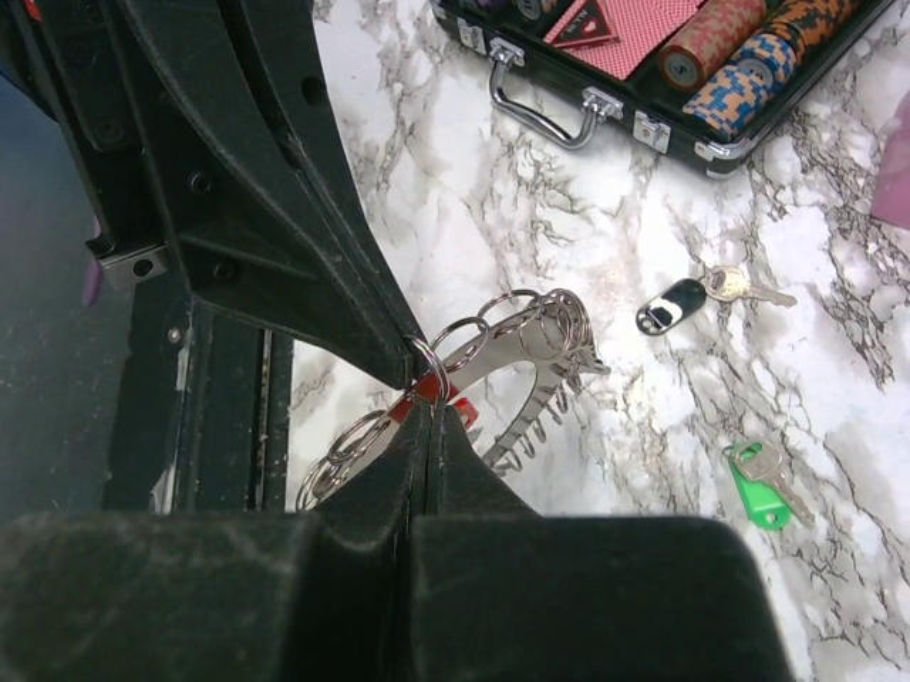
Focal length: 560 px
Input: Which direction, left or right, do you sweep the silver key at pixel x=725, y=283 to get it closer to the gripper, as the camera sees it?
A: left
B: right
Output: A: left
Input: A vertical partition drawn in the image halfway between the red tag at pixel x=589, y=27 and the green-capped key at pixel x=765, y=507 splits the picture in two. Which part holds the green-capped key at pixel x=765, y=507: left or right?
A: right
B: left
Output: A: right
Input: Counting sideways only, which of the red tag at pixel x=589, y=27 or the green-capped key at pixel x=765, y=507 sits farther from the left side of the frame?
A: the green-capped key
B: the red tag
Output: A: the green-capped key
